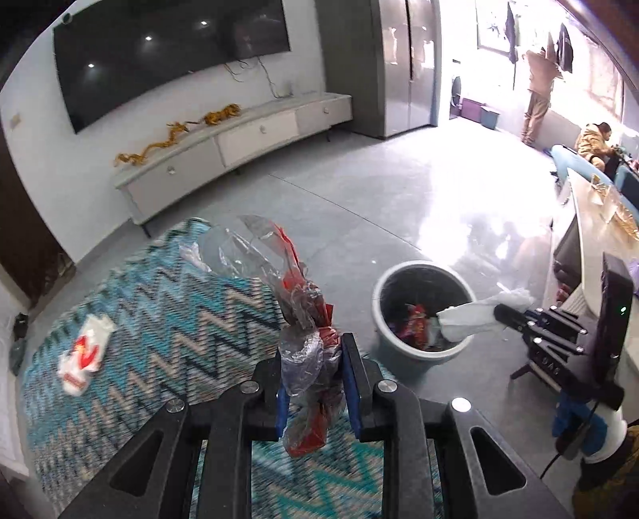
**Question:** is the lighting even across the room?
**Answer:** no, the far end is overexposed

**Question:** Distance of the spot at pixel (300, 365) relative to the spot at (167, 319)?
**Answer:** about 10.3 inches

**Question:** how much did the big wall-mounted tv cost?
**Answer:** i can't tell what the tv cost from a photo.

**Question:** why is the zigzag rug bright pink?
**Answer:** it isn't pink, the zigzag rug is mostly teal and blue with dark and pale tones.

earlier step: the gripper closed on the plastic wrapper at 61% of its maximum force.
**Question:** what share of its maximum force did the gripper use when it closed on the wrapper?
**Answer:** 61%

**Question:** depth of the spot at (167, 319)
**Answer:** about 10.9 inches

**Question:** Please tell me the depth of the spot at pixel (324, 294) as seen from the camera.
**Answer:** about 33.4 inches

